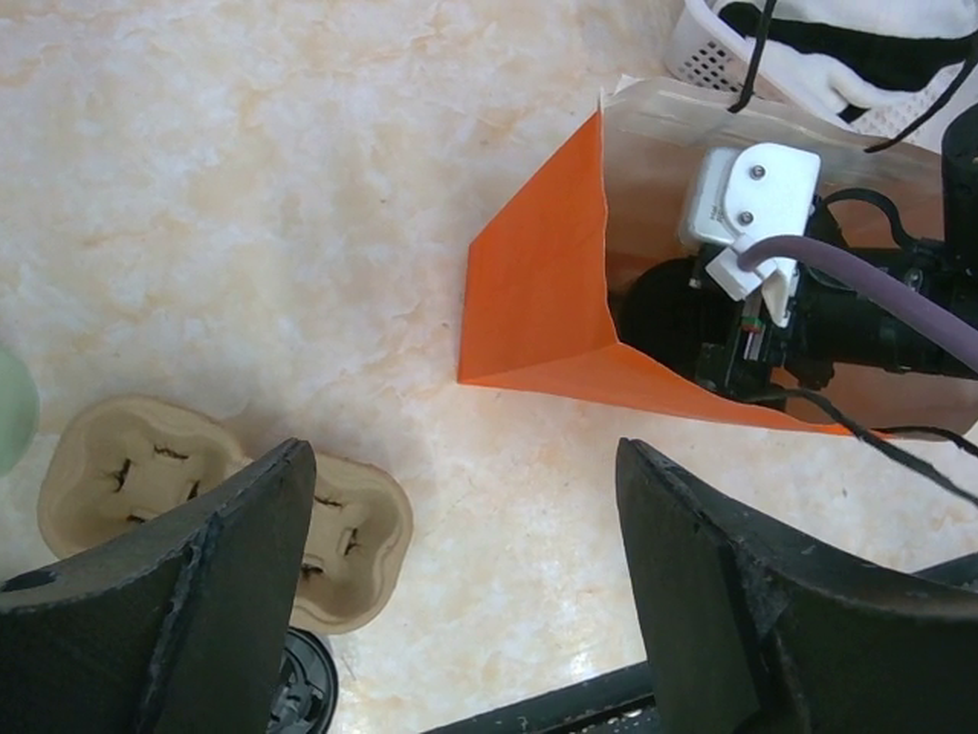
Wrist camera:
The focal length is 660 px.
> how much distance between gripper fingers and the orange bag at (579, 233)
176 mm
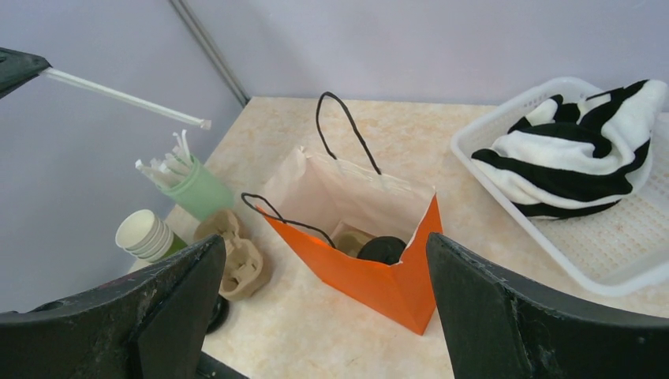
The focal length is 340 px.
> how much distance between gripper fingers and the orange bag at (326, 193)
425 mm
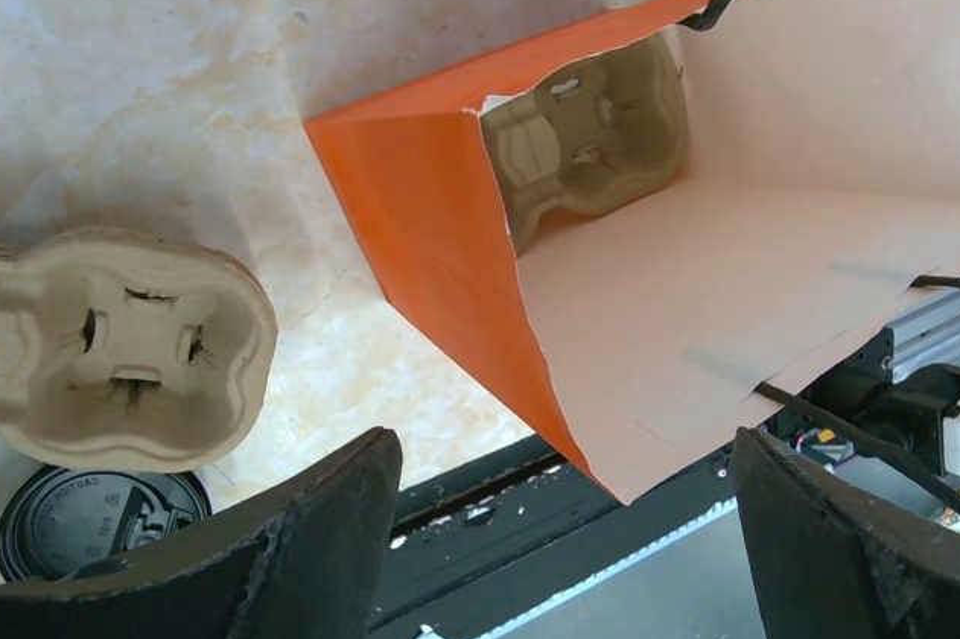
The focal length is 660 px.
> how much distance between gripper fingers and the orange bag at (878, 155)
234 mm
